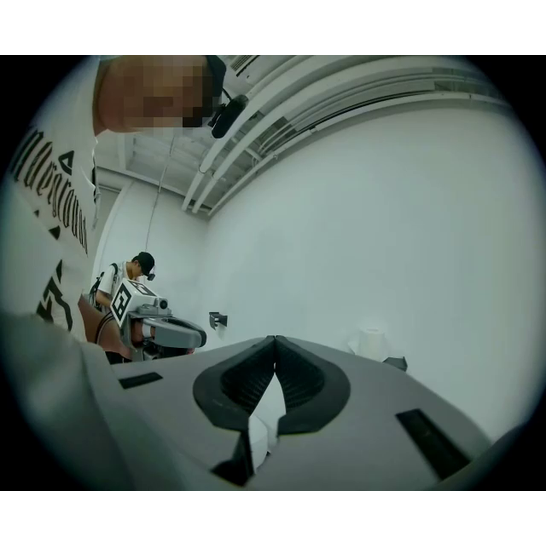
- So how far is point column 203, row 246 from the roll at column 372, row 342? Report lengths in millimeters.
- Around 2262 millimeters.
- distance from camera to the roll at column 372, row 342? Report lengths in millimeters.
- Looks like 349 millimeters.
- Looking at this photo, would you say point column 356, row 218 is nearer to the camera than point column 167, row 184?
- Yes
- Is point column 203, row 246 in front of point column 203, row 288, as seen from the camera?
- No
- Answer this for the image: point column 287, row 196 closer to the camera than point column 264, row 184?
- Yes
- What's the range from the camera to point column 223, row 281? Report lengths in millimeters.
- Maybe 1166 millimeters.
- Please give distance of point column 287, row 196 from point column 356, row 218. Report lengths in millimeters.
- approx 509 millimeters
